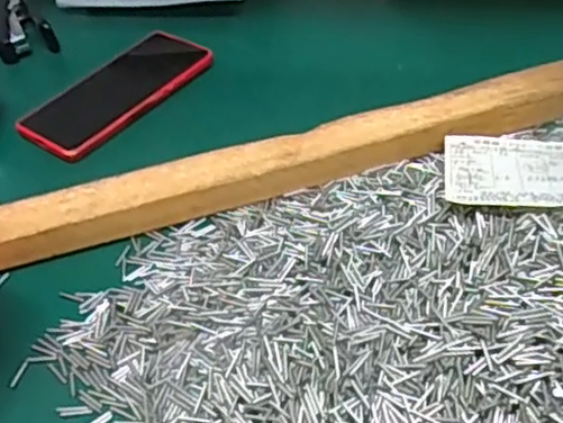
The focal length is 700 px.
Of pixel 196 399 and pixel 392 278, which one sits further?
pixel 392 278

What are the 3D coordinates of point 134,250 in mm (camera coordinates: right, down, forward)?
(-98, 26, 467)

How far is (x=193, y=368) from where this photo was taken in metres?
0.389

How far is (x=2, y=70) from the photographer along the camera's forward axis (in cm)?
65.6

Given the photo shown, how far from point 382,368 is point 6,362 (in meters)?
0.218

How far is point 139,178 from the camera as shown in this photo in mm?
484

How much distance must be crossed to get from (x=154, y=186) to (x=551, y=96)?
287 millimetres

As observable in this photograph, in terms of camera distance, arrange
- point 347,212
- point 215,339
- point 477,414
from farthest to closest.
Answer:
point 347,212, point 215,339, point 477,414

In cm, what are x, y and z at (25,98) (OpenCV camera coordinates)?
(-23.2, -10.2, 63.8)

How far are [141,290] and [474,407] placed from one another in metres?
0.209

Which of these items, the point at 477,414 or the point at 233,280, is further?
the point at 233,280

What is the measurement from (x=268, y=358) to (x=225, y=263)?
0.079 m

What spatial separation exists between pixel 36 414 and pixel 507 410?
0.249 meters

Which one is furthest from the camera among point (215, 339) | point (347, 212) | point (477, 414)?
point (347, 212)

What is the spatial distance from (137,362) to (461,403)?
17.9 centimetres

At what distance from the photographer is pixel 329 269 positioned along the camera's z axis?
0.421 m

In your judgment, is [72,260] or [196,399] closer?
[196,399]

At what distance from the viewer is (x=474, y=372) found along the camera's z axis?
0.363 meters

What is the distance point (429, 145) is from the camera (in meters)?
0.489

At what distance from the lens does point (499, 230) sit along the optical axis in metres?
0.417

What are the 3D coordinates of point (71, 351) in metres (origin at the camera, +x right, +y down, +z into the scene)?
(-0.123, 0.082, 0.413)

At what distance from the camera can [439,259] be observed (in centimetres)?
41.9

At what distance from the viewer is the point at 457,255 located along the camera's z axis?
0.417m
